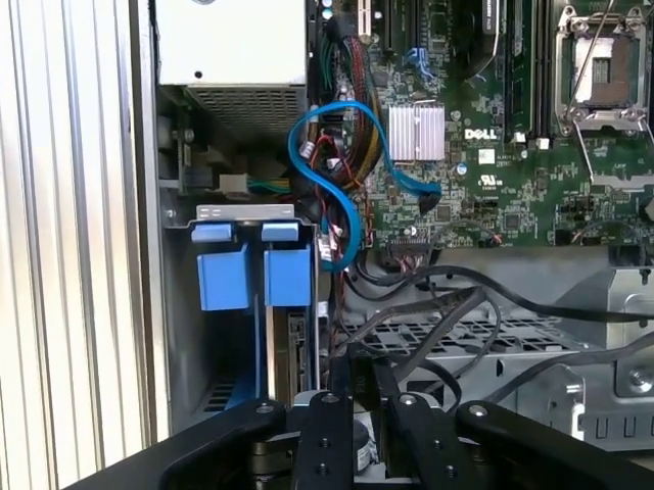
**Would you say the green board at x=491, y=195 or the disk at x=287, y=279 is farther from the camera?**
the green board

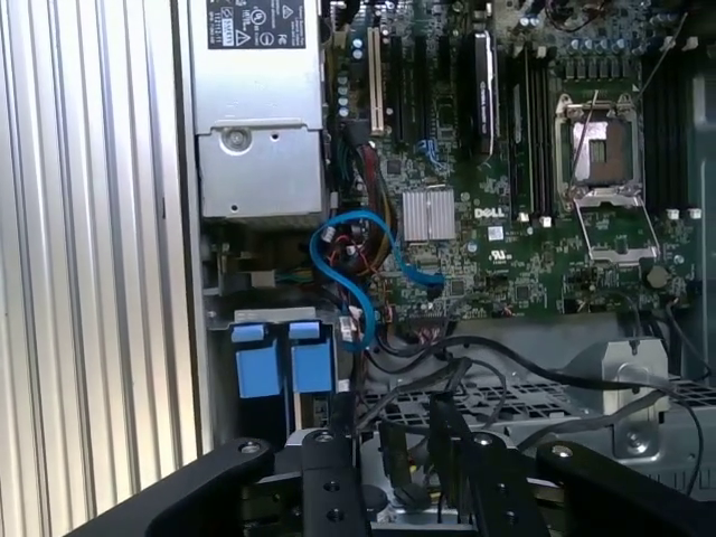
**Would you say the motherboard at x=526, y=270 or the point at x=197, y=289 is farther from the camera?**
the motherboard at x=526, y=270

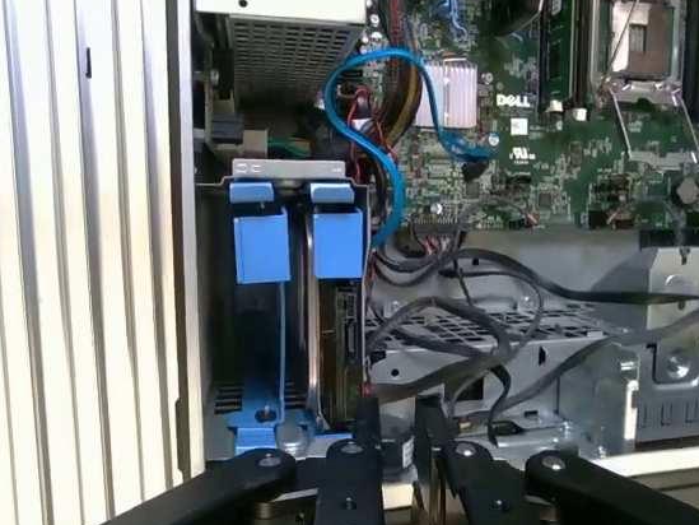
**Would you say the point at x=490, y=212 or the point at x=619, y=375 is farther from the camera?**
the point at x=490, y=212

